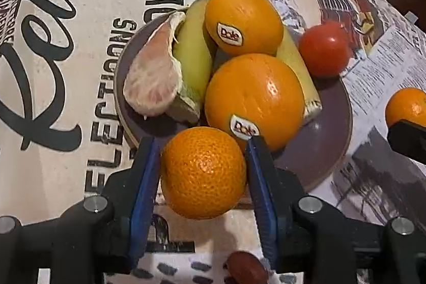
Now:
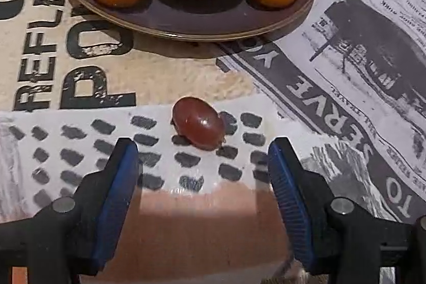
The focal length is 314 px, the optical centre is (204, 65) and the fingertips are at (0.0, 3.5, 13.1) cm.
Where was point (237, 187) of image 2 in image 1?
out of view
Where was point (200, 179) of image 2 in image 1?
out of view
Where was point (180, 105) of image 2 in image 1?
[234, 257]
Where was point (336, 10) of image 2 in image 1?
[361, 152]
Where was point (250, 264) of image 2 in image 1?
out of view
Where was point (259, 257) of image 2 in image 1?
out of view
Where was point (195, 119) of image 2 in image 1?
[247, 271]
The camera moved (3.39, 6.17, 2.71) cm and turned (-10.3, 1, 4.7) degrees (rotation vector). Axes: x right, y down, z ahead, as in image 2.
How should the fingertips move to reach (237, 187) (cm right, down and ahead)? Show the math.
In image 1: out of view, so can't triangulate
Depth by eye ≈ 13.6 cm
Right of the camera ≈ 1.5 cm
Down from the camera ≈ 5.6 cm
From the fingertips = (right, down, depth) - fingertips = (1.5, 5.6, 13.6) - (0.0, 3.5, 13.1) = (1.5, 2.1, 0.5) cm
Would the fingertips close on that exact spot? no
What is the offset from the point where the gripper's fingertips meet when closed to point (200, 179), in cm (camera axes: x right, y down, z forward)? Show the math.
In image 1: out of view, so can't triangulate
Depth by eye ≈ 13.7 cm
Right of the camera ≈ -0.2 cm
Down from the camera ≈ 5.2 cm
From the fingertips = (right, down, depth) - fingertips = (-0.2, 5.2, 13.7) - (0.0, 3.5, 13.1) = (-0.2, 1.7, 0.6) cm
Would the fingertips close on that exact spot? no
